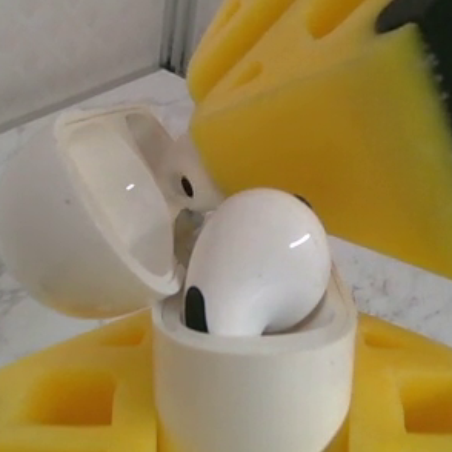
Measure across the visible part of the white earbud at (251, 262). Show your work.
Physical span ≈ 1.4 cm
Edges: (189, 262), (329, 262)
Span in pixels = 329 − 189 = 140 px
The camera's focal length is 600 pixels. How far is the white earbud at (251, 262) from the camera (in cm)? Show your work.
Depth = focal length × physical span ÷ span in pixels = 600 × 1.4 ÷ 140 = 6.0 cm
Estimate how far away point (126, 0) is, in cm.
80.1
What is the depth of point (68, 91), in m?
0.786
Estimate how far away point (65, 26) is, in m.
0.729
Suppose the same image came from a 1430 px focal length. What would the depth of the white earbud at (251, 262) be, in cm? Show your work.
Depth = focal length × physical span ÷ span in pixels = 1430 × 1.4 ÷ 140 = 14.3 cm
